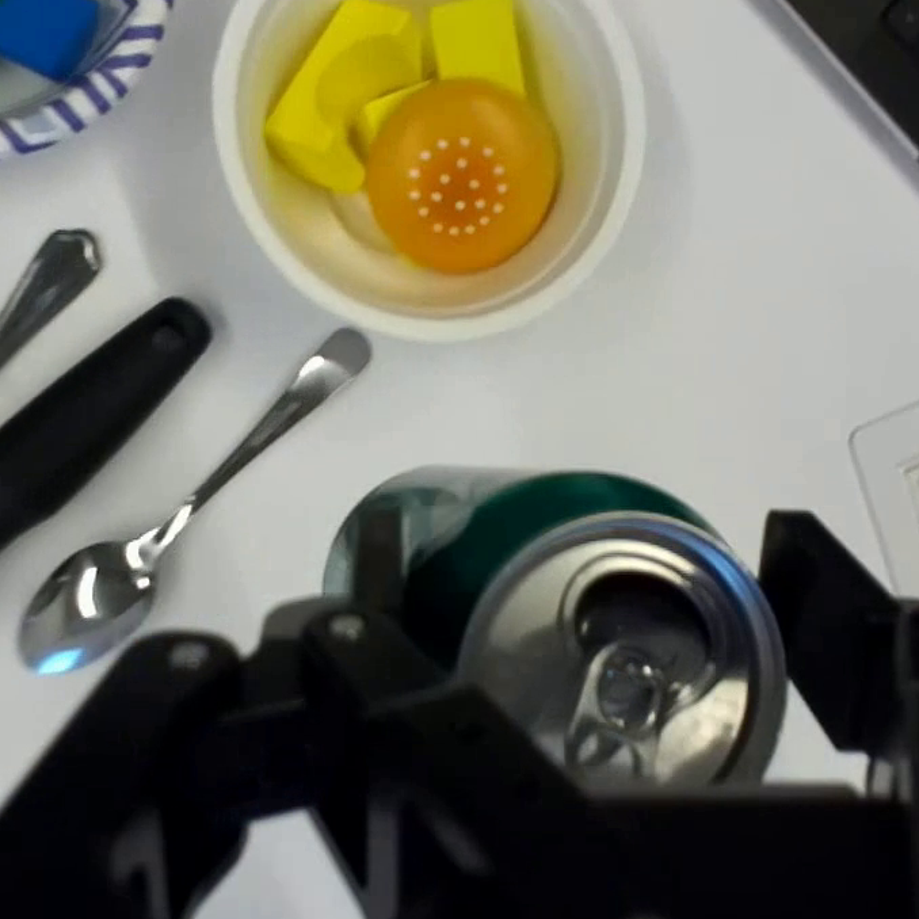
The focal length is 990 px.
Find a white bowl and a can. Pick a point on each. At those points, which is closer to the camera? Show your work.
White bowl: at (418, 304), depth ≈ 36.7 cm
Can: at (556, 578), depth ≈ 15.2 cm
Comparison: 15.2 < 36.7
Answer: can
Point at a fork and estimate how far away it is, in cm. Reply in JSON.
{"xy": [61, 270], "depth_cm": 37.8}
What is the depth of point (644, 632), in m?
0.155
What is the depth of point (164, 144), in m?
0.387
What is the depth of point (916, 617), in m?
0.125
